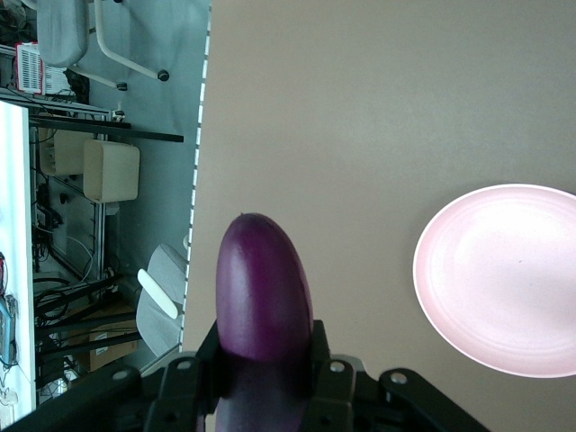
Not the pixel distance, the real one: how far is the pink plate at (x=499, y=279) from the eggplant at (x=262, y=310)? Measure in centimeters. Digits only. 34.7
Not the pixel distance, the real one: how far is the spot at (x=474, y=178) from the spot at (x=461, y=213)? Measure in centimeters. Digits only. 4.2
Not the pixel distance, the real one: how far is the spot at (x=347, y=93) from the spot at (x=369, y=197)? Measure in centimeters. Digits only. 14.3
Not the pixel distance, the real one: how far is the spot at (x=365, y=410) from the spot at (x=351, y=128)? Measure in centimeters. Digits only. 41.1
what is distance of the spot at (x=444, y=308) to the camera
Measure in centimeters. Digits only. 40.6
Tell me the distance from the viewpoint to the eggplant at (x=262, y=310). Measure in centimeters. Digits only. 12.0
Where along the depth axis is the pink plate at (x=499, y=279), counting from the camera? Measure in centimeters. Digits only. 37.4
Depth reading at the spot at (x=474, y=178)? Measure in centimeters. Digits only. 38.7
